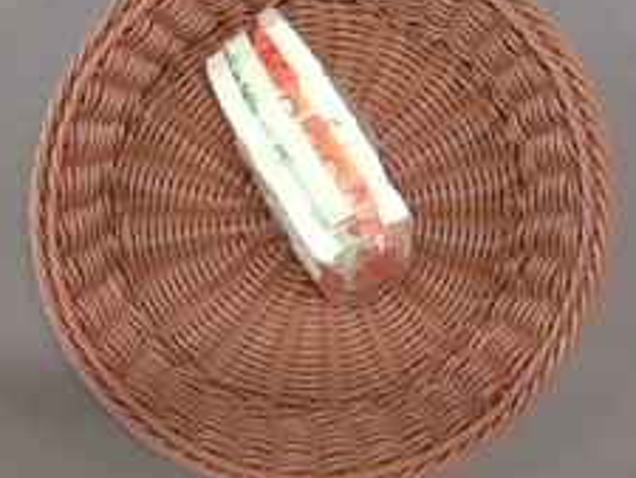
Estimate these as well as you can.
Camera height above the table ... 61.3 centimetres.
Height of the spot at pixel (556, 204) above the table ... 3.8 centimetres.
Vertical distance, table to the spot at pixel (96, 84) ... 4.8 centimetres.
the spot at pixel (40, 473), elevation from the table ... 0.0 centimetres.
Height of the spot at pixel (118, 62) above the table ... 4.2 centimetres.
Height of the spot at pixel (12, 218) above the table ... 0.0 centimetres.
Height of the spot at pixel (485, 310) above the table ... 1.7 centimetres.
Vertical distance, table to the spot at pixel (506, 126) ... 1.6 centimetres.
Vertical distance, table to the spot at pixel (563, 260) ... 4.7 centimetres.
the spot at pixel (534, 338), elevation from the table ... 4.5 centimetres.
